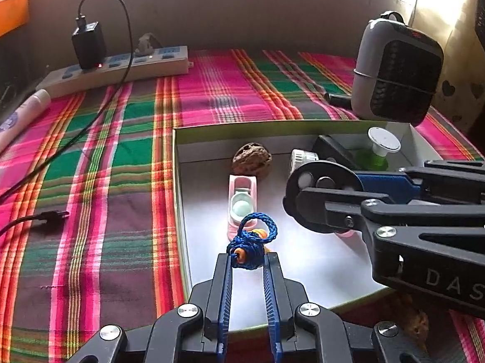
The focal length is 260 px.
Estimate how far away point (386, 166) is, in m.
0.22
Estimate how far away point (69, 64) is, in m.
0.38
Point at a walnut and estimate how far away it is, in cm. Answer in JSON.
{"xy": [252, 159], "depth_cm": 18.0}
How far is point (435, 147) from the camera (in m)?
0.28
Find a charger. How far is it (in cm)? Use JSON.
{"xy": [88, 44], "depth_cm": 26.7}
